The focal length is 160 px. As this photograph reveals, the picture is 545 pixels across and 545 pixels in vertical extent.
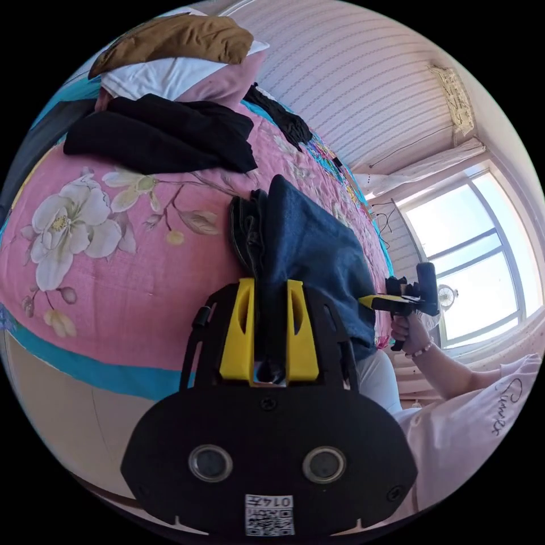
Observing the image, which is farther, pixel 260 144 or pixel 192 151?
pixel 260 144

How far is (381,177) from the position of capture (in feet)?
5.314

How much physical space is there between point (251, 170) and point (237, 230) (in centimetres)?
15.0

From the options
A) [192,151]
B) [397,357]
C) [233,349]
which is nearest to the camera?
[233,349]

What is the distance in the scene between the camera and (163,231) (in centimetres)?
15.0

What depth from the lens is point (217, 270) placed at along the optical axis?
0.621ft

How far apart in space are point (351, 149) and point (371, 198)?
0.771 meters

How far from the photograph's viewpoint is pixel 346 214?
702 millimetres

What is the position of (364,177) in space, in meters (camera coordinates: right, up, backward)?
(1.178, 1.340, -1.687)

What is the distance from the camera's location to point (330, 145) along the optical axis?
1514mm

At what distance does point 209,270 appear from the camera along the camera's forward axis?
18.2 centimetres

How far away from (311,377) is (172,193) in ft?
0.773

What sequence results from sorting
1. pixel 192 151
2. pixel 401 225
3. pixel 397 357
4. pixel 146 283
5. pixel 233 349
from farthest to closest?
pixel 401 225
pixel 397 357
pixel 192 151
pixel 146 283
pixel 233 349

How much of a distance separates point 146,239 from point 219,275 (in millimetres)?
97

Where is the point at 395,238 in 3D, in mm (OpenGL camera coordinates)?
(1574, 523, -1707)

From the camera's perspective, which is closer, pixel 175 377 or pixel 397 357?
pixel 175 377

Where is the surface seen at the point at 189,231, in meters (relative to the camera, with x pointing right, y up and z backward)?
(-0.105, 0.057, -0.173)

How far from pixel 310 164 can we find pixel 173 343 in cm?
75.5

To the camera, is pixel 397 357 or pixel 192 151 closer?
pixel 192 151

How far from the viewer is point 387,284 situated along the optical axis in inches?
32.15

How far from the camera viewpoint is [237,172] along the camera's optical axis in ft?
0.822

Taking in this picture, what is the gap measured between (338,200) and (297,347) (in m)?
0.786

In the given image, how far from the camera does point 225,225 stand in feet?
0.691
